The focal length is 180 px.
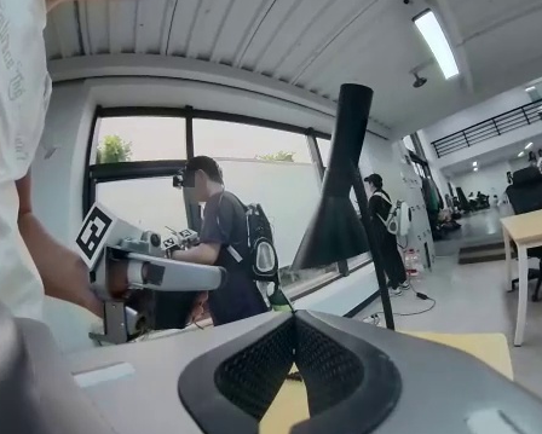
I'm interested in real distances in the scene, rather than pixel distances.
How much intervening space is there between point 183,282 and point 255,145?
215.1 centimetres

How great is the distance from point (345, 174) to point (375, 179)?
235.3 cm

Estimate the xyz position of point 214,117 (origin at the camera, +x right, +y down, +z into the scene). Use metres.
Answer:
(-0.645, -1.103, 1.891)

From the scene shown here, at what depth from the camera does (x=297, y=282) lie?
2.003 metres

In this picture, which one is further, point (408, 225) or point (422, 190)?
point (422, 190)

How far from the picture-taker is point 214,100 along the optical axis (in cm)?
173.3

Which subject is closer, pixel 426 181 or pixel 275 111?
pixel 275 111

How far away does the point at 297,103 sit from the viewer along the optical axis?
6.846 ft

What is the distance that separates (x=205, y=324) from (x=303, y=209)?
1.620 meters

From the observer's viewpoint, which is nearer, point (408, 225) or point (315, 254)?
point (315, 254)

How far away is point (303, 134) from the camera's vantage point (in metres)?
2.500

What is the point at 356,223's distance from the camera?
0.792 ft

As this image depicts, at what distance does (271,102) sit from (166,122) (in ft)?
3.790

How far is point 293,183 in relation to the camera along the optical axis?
2223 mm

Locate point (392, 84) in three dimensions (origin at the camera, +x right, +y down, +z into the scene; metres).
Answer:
(1.670, -1.941, 1.927)

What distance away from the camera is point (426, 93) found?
2010 millimetres

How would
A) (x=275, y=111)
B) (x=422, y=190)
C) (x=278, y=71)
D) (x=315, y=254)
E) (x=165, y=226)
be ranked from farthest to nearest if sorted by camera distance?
(x=422, y=190) > (x=275, y=111) > (x=278, y=71) > (x=165, y=226) > (x=315, y=254)

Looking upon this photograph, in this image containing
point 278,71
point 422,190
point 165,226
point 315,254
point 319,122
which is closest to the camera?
point 315,254

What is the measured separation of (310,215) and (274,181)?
2.027 feet

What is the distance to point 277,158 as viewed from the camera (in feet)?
7.276

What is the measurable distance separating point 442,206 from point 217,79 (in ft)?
15.133

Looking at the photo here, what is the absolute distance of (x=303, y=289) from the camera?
1.978 metres

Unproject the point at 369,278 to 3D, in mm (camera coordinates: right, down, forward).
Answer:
(1248, 793, 2045)
